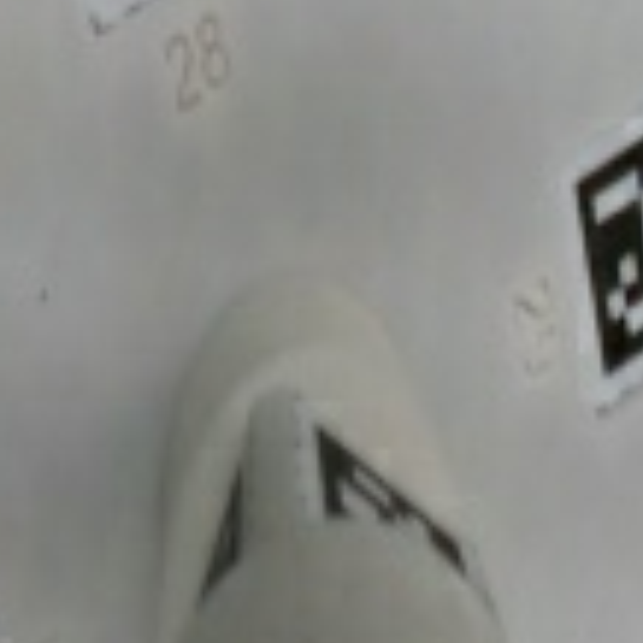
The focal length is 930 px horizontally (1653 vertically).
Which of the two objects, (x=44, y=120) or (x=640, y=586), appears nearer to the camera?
(x=44, y=120)

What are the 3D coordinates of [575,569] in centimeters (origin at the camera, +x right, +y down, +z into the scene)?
(4.4, 2.4, 16.1)

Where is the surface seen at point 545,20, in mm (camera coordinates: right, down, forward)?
(35, -27, 149)

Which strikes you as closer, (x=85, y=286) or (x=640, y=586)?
(x=85, y=286)

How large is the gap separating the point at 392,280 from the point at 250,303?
0.023 m

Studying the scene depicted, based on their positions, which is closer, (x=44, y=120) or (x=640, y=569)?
(x=44, y=120)

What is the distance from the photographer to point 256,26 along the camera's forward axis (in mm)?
141

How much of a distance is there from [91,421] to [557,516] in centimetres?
7.8

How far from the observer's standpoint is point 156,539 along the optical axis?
0.489ft

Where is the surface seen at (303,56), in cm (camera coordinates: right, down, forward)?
(-0.3, -2.3, 14.3)

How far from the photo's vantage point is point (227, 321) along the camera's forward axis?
14.4 cm

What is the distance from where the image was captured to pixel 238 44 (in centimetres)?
14.1

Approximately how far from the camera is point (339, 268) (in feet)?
0.486

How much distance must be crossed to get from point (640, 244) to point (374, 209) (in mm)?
45

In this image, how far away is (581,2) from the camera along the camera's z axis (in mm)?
149

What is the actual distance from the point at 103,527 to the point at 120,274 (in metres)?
0.023

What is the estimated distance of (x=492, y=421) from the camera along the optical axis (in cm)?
15.6

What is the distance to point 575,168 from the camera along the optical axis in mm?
153

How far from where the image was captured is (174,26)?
13.9cm
